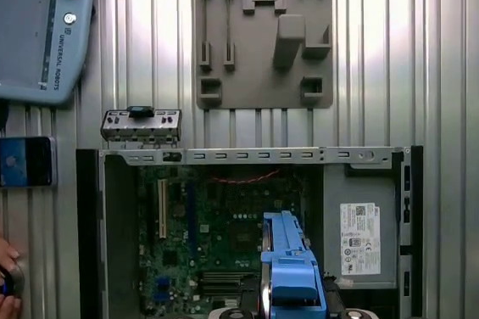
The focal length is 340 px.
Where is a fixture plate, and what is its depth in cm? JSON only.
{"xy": [262, 41], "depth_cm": 50.7}
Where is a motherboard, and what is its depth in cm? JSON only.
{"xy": [203, 237], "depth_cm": 50.1}
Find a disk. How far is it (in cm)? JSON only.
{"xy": [289, 275], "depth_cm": 13.4}
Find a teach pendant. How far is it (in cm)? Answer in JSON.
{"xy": [33, 33], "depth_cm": 48.1}
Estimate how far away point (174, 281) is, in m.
0.501
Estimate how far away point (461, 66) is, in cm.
51.3
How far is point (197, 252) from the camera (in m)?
0.500
